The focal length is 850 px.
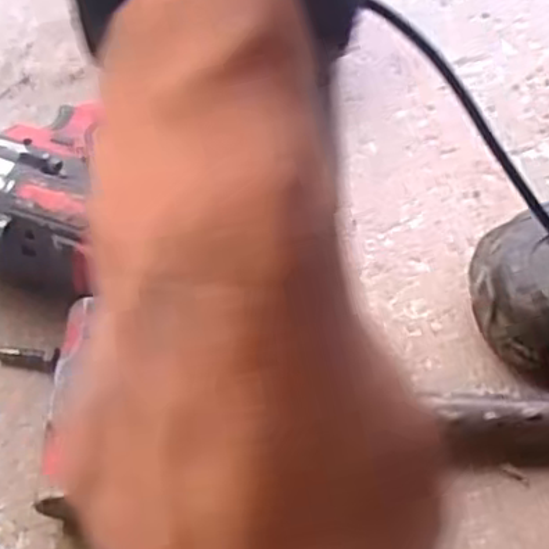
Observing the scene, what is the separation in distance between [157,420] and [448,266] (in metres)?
0.361

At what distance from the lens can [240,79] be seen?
0.553 feet

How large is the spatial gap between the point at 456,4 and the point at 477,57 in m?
0.054

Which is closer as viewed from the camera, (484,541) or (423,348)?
(484,541)

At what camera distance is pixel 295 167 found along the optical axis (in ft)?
0.554

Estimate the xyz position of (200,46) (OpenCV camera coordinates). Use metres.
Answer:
(-0.015, -0.046, 0.169)

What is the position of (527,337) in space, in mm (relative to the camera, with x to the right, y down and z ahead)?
(134, 32, 466)

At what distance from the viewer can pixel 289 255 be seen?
0.554 feet

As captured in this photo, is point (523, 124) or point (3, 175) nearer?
point (3, 175)

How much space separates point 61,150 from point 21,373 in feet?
0.425

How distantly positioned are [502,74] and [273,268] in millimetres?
482

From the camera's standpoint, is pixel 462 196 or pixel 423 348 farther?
pixel 462 196

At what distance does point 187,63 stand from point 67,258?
0.997 feet

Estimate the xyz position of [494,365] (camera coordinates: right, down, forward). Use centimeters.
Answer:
(12.1, 4.9, 48.5)

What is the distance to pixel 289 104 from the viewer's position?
171 mm

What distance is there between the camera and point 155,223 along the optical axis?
6.86 inches

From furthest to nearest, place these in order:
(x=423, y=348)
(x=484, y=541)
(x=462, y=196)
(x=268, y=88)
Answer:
(x=462, y=196), (x=423, y=348), (x=484, y=541), (x=268, y=88)

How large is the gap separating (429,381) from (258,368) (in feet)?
1.069

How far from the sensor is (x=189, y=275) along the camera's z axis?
17.3 cm

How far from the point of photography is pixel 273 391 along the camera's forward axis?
0.175 meters

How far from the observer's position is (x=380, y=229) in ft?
1.746

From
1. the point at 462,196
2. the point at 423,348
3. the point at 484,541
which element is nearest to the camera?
the point at 484,541

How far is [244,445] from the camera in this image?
178 millimetres
